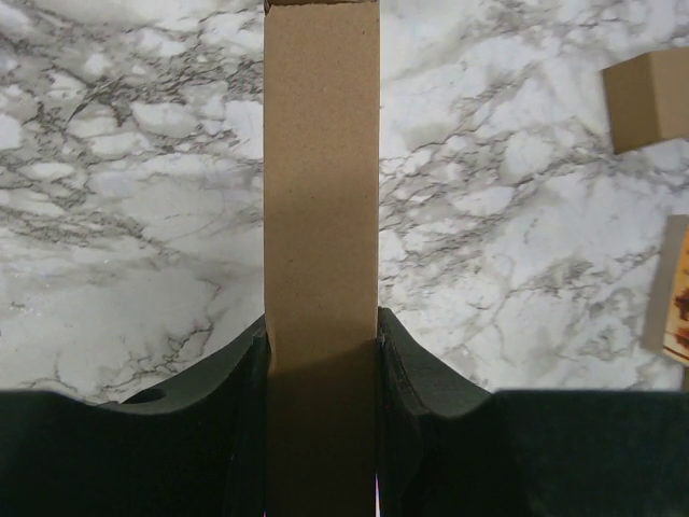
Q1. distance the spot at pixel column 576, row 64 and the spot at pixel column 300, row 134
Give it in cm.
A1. Approximately 47.0 cm

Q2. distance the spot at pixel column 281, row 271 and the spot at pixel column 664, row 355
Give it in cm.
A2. Approximately 61.4 cm

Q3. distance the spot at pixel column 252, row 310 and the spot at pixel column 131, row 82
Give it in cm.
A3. Approximately 17.0 cm

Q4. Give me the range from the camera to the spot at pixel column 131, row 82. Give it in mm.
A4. Approximately 268 mm

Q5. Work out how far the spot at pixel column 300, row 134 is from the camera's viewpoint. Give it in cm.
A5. Approximately 10.6 cm

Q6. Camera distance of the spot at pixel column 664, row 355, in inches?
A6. Approximately 21.2 in

